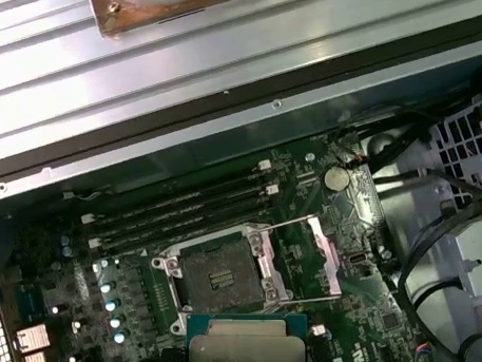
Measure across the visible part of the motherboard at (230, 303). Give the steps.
Actual size ≈ 29.8 cm
Edge pixels: (20, 352), (393, 266)
Size in pixels = sqrt((393 - 20)^2 + (352 - 266)^2) = 383 px
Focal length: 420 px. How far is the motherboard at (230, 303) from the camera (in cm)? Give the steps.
Depth = focal length * actual size / size in pixels = 420 * 29.8 / 383 = 32.7 cm
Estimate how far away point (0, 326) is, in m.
0.304
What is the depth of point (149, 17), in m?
0.369
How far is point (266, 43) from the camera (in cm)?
37.4
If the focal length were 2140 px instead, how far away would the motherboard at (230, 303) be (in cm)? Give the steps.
Depth = focal length * actual size / size in pixels = 2140 * 29.8 / 383 = 166.5 cm
